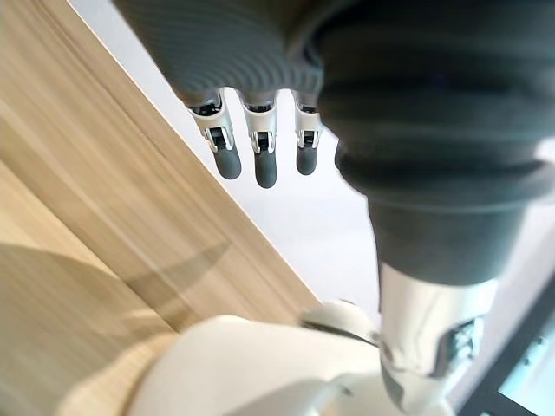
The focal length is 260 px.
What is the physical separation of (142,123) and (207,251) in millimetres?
64

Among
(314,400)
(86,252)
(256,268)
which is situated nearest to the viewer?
(314,400)

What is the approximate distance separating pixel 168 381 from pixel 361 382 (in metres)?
0.061

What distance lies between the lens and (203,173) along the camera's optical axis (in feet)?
0.410

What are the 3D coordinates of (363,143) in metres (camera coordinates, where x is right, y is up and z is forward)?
(0.015, 0.014, 0.049)

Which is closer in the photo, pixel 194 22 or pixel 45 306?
pixel 194 22

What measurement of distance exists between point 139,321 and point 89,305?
0.061ft

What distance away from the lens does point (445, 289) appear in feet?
0.174

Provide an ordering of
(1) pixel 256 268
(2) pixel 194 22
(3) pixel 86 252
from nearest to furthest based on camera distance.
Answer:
(2) pixel 194 22
(3) pixel 86 252
(1) pixel 256 268

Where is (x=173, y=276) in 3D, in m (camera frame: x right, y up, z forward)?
(-0.049, -0.027, 0.115)

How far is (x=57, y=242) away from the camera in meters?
0.097

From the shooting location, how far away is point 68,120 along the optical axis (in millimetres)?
105

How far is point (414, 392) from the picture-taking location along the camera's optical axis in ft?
0.218

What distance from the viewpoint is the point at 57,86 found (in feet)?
0.342

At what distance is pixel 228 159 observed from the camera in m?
0.125

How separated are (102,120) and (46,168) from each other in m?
0.029

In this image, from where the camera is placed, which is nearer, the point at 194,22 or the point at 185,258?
the point at 194,22

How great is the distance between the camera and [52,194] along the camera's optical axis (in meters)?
0.102

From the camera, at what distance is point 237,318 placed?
0.129 meters

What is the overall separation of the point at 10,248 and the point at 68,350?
3.8cm

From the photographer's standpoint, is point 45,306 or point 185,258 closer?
point 45,306

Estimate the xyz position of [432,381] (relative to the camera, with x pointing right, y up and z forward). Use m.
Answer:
(0.035, -0.040, 0.063)

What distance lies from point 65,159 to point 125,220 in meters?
0.032
